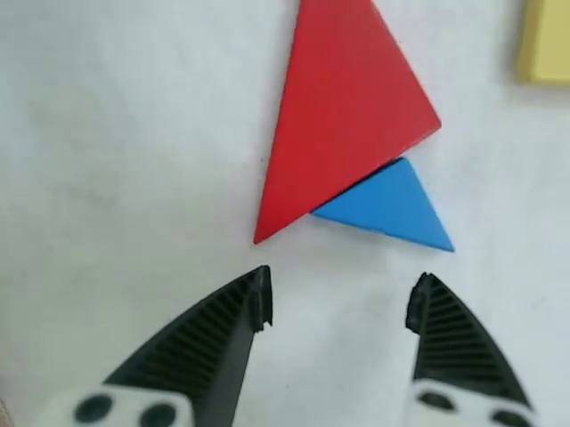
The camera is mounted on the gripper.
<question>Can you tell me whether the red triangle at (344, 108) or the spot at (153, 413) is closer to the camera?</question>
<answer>The spot at (153, 413)</answer>
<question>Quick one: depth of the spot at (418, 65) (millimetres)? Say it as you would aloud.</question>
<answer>One hundred thirty-nine millimetres</answer>
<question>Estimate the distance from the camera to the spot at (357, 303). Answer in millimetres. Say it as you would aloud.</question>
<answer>One hundred sixty-one millimetres</answer>
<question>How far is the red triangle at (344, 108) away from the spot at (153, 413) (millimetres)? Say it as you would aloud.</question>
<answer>One hundred six millimetres</answer>
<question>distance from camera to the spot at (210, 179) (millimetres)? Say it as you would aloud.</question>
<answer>One hundred forty-five millimetres</answer>
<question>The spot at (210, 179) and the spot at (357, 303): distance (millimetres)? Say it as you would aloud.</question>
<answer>Seventy-five millimetres</answer>
